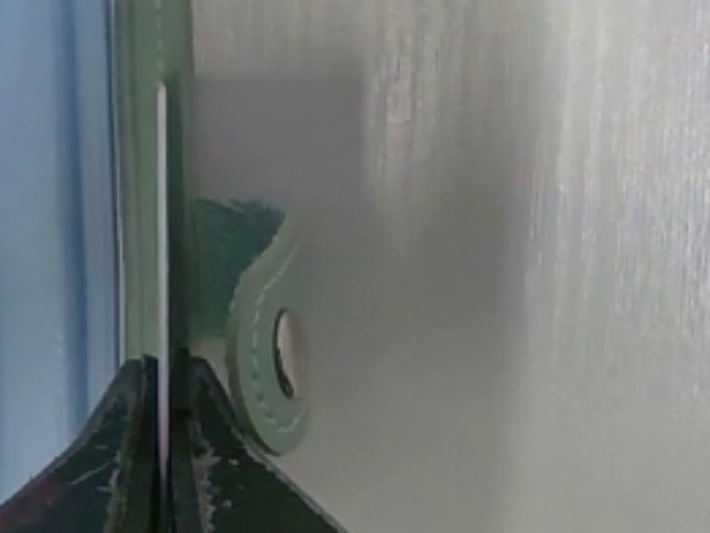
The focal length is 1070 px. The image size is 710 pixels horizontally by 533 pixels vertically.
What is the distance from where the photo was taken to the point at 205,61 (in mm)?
150

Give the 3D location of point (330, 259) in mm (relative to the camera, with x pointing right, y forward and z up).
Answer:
(-4, 152, 1)

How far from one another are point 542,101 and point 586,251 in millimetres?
20

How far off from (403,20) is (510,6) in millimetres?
14

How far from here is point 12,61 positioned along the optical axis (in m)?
0.151

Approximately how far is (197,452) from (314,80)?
0.202ft

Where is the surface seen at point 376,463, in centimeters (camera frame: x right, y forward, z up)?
(0.3, 15.7, -2.8)

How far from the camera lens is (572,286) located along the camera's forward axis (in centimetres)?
14.7

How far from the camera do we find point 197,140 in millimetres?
152

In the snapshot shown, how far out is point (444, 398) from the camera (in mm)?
153

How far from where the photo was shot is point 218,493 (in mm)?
96

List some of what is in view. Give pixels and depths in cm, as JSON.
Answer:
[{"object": "thin pale credit card", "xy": [161, 216], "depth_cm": 15.0}]

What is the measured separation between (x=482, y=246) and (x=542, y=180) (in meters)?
0.012

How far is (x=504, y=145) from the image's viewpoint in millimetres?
144

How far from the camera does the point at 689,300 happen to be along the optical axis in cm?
14.4
